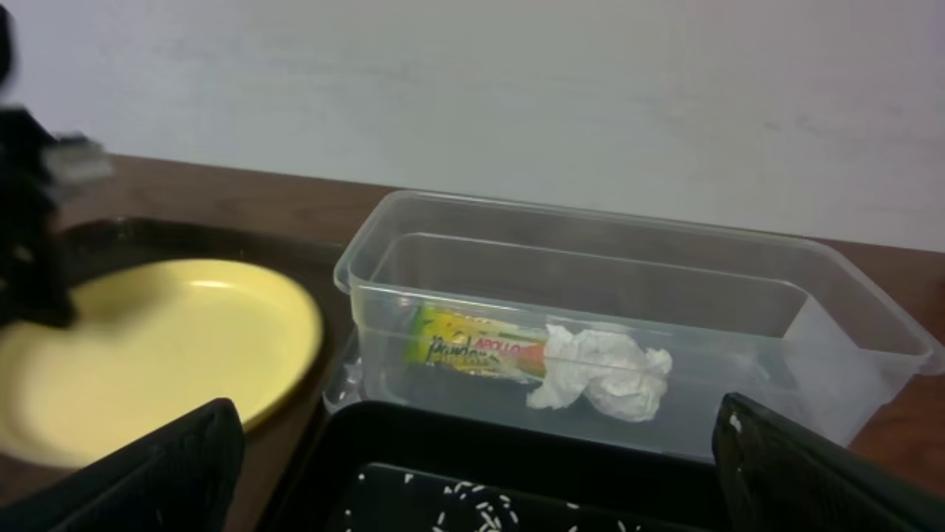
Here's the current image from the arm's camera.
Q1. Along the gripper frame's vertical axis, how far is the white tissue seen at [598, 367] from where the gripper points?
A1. Down by 8.8 centimeters

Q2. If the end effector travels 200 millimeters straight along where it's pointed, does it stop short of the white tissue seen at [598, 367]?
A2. No

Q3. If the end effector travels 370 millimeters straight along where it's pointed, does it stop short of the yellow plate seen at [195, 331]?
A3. No

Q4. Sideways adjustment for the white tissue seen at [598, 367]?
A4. Right by 7.0 centimeters

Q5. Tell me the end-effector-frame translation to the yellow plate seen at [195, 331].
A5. Left by 20.2 centimeters, down by 11.9 centimeters, forward by 22.4 centimeters

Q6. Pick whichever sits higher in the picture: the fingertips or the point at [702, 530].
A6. The fingertips

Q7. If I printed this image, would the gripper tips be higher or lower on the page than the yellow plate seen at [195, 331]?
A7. Lower

